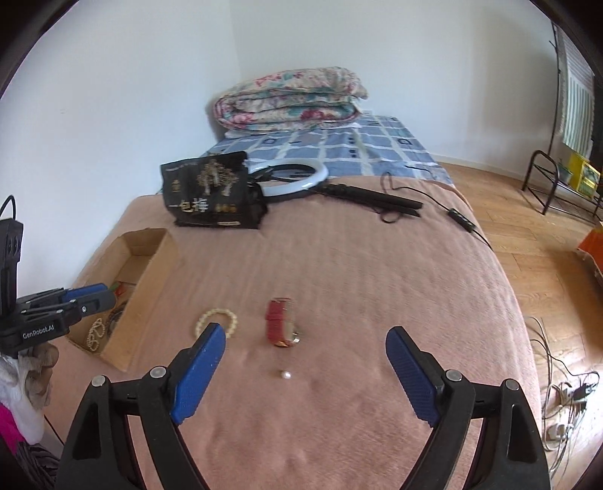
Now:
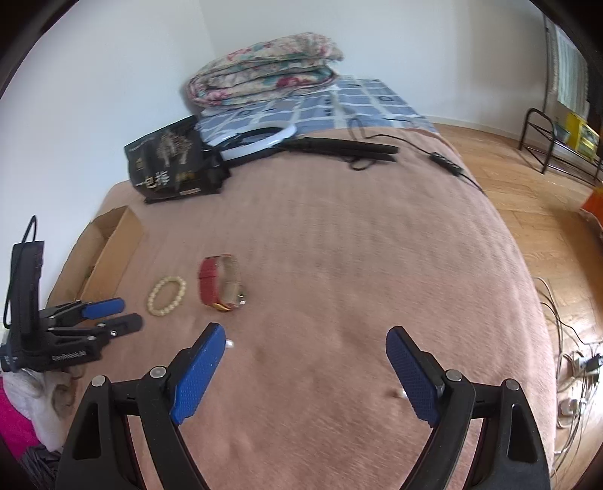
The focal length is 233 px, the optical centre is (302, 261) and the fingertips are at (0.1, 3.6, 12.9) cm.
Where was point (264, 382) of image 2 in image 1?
[319, 407]
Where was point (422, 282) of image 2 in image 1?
[441, 328]
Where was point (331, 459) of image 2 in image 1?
[373, 464]
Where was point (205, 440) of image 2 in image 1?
[263, 457]
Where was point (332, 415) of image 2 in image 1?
[374, 430]
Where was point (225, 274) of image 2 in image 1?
[286, 316]
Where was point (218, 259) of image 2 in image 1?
[285, 304]
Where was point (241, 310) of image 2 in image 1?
[296, 346]
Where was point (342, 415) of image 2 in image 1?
[382, 430]
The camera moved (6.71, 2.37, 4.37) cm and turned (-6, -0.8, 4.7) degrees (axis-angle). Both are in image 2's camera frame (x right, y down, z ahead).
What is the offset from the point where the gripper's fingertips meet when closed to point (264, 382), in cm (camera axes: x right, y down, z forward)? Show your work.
In image 1: (319, 407)
Lens distortion: too large to triangulate
Depth by eye ≈ 18.4 cm
Right of the camera ≈ -3.4 cm
Down from the camera ≈ 10.7 cm
From the fingertips = (right, down, depth) - fingertips = (-3.4, 10.7, 18.4) - (0.1, 3.6, 12.9) = (-3.5, 7.1, 5.5) cm
Between the fingers? no
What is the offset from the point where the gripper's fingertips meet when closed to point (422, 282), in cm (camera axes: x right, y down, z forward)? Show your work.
In image 1: (441, 328)
Lens distortion: too large to triangulate
Depth by eye ≈ 21.5 cm
Right of the camera ≈ 12.2 cm
Down from the camera ≈ 2.1 cm
From the fingertips = (right, down, depth) - fingertips = (12.2, 2.1, 21.5) - (0.1, 3.6, 12.9) = (12.1, -1.5, 8.6) cm
Between the fingers? no
